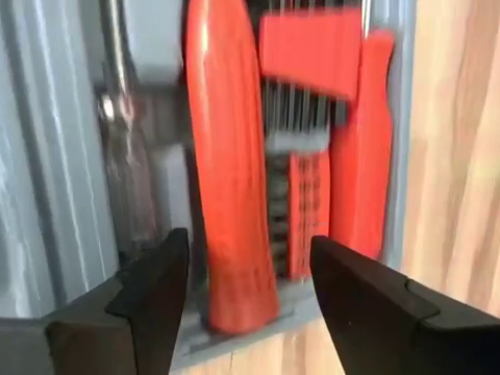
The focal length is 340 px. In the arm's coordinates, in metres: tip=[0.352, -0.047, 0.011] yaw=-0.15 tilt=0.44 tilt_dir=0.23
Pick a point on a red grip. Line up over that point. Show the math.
Red grip: pixel (223, 188)
Spot straight below the gripper: (248, 249)
Error right in the image ≈ -0.008 m
Error up in the image ≈ 0.021 m
Image right, in the arm's axes = (cos(yaw), sin(yaw)) = (cos(-0.15), sin(-0.15)) = (0.989, -0.149)
Image up, in the arm's axes = (-sin(yaw), cos(yaw)) = (0.149, 0.989)
Move = error right · image right + error up · image up = -0.008 · (0.989, -0.149) + 0.021 · (0.149, 0.989) = (-0.005, 0.022) m
Goal = tip + move = (0.352, -0.047) + (-0.005, 0.022) = (0.347, -0.025) m
Distance to move = √((-0.005)² + 0.022²) = 0.023 m
Lined up before the move (within 0.02 m)? 0.023 ≥ 0.02, so no
